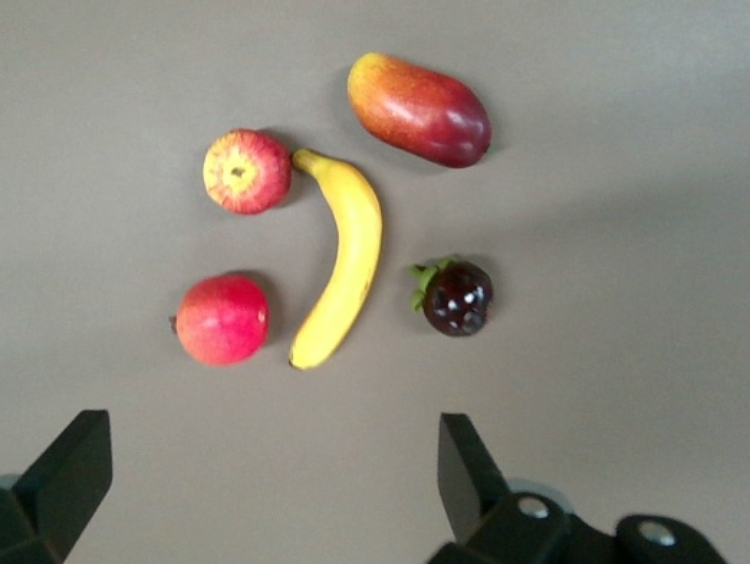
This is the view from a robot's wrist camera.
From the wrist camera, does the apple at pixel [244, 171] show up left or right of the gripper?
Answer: Left.
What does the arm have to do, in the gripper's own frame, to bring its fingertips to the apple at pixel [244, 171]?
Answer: Left 40 millimeters, up 84 millimeters, forward 277 millimeters.
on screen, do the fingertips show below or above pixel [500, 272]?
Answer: Below.
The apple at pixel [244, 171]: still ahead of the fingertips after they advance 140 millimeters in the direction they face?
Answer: Yes.
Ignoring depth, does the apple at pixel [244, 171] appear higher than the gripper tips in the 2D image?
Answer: Yes.
